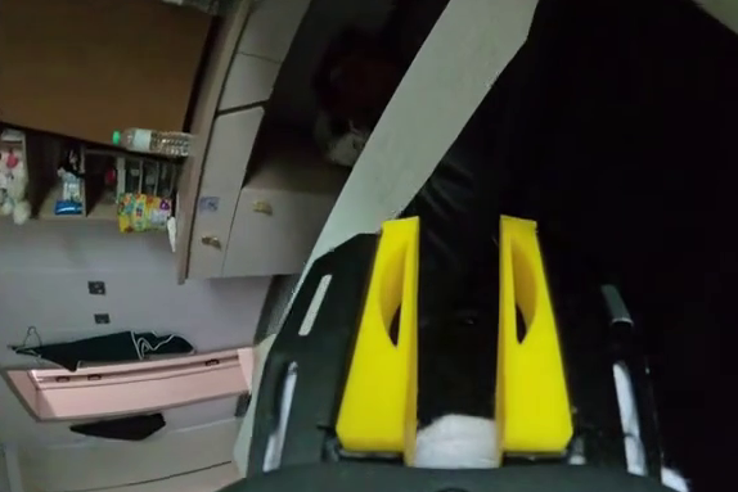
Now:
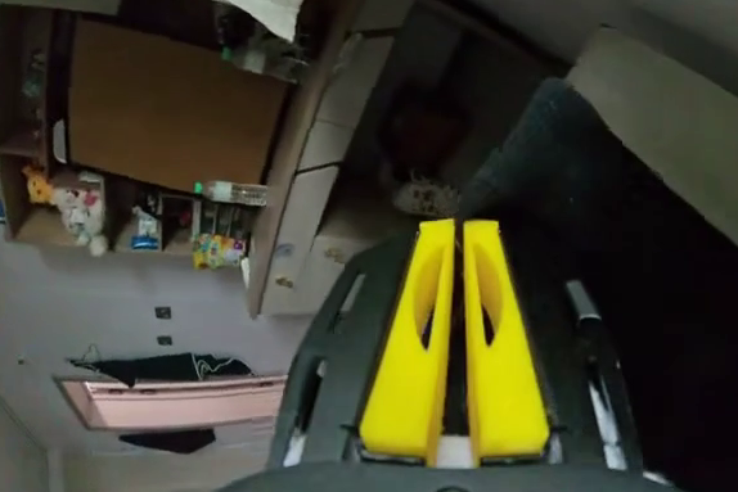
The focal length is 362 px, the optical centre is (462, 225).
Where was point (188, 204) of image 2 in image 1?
[112, 161]
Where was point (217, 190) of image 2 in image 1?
[137, 139]
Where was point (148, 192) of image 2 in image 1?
[70, 147]
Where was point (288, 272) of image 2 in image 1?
[214, 230]
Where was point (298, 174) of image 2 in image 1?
[220, 114]
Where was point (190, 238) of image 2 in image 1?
[115, 199]
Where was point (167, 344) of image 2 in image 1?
[105, 323]
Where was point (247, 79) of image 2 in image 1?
[169, 12]
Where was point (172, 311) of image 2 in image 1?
[106, 285]
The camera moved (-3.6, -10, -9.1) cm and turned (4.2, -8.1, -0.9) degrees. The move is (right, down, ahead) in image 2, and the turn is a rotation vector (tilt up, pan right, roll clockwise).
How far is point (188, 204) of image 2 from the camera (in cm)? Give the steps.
Same point in image 1: (112, 161)
Lens distortion: too large to triangulate
Estimated depth ≈ 138.6 cm
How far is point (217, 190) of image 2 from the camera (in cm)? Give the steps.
Same point in image 1: (137, 139)
Lens distortion: too large to triangulate
Estimated depth ≈ 111.1 cm
